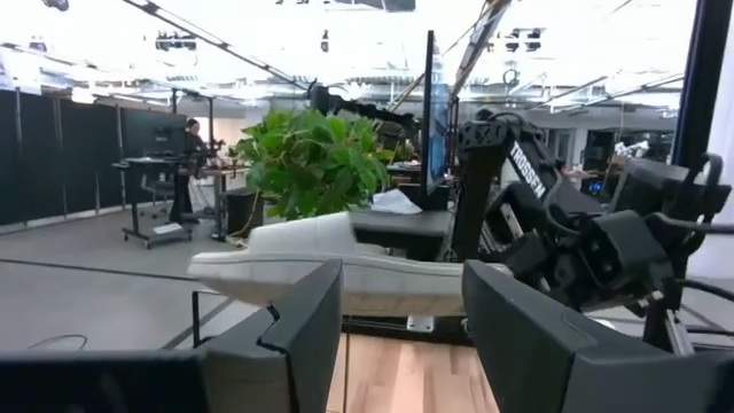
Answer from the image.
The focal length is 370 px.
Who is nearer to the camera, the spot at pixel <111, 247> or the spot at pixel <368, 68>? Reply in plain English.
=> That would be the spot at pixel <111, 247>.
What distance separates the spot at pixel <79, 330> from the camera? Report lengths in metres. Reply in plain English.
=> That's 2.34 meters.
The spot at pixel <707, 194> or the spot at pixel <78, 199>, which one's closer? Reply in plain English.
=> The spot at pixel <707, 194>.
distance from the spot at pixel <78, 199> to the spot at pixel <166, 149>? Report lengths in metres. Reply in plain English.
=> Just about 1.92 meters.
Need depth of the spot at pixel <21, 116> from the camera. Report lengths in metres. Reply in plain English.
=> It's about 4.15 meters away.
Can you tell how far the spot at pixel <166, 149> is from the camera? Report lengths in metres. Reply in plain English.
=> The camera is 3.84 meters from the spot at pixel <166, 149>.
What's the length of the vector from the spot at pixel <21, 116> to the spot at pixel <368, 68>? Report lengths in metres. Reply in plain English.
=> 4.02 meters or so.
